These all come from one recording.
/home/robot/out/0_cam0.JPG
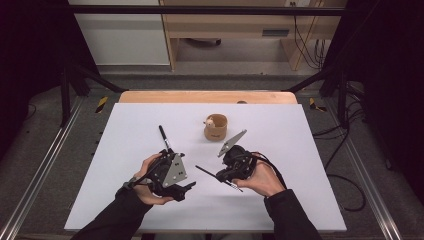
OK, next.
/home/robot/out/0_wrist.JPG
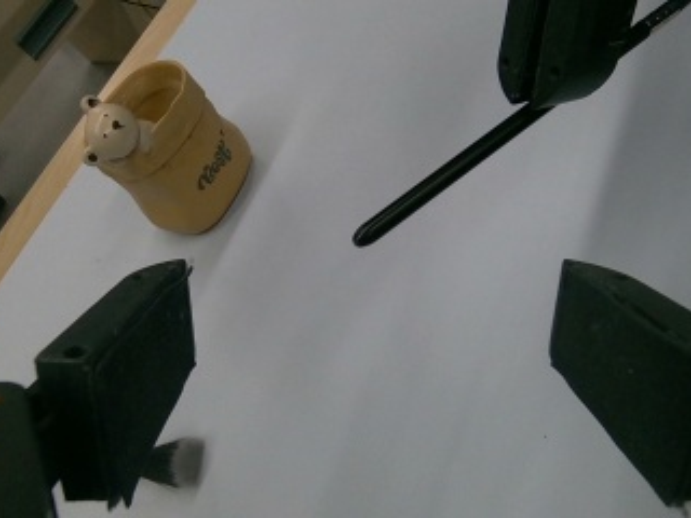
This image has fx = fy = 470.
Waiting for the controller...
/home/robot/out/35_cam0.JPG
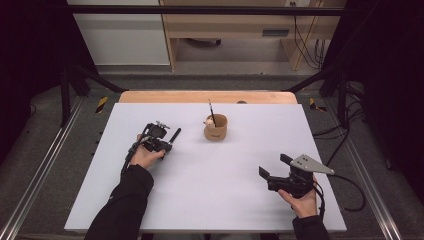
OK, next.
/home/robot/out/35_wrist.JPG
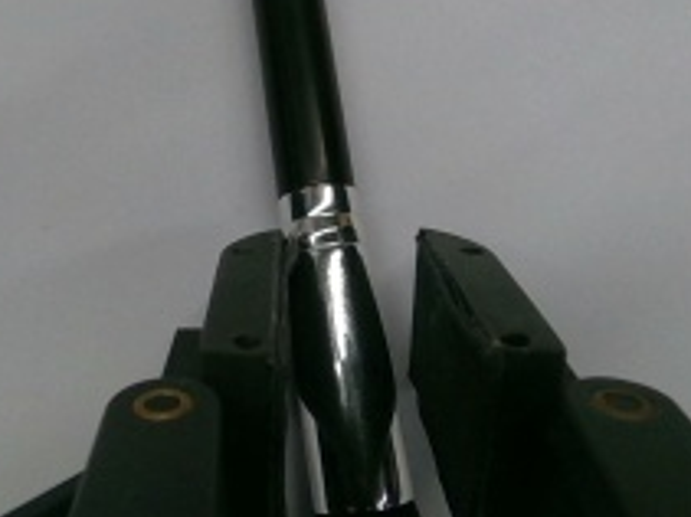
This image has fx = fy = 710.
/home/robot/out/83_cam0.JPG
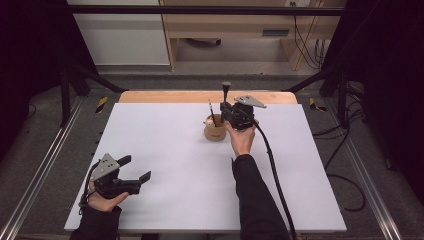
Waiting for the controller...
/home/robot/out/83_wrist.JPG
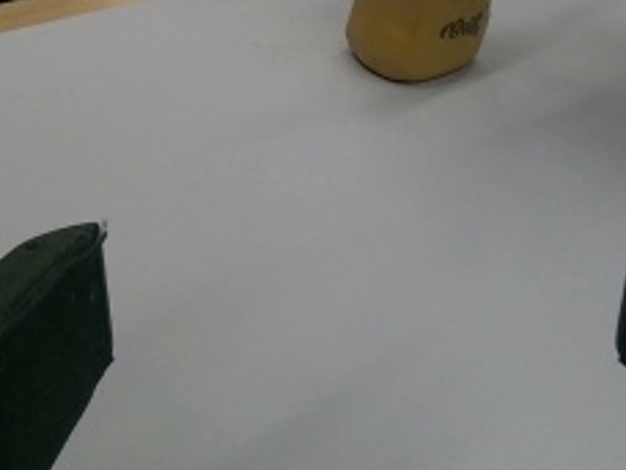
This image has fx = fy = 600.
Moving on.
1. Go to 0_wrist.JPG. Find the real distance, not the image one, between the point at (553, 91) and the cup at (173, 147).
203 millimeters
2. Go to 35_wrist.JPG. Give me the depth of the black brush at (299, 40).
99 millimeters
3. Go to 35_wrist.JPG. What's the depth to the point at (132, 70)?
117 millimeters
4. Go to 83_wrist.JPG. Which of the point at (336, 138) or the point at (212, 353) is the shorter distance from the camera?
the point at (212, 353)
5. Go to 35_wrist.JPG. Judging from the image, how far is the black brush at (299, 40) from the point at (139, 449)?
63 millimeters
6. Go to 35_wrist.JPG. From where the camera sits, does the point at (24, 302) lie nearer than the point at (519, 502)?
no
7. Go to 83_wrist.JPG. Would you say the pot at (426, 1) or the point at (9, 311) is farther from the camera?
the pot at (426, 1)
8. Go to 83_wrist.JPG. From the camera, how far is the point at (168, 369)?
204 millimeters
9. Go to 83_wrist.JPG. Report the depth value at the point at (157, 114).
315 millimeters
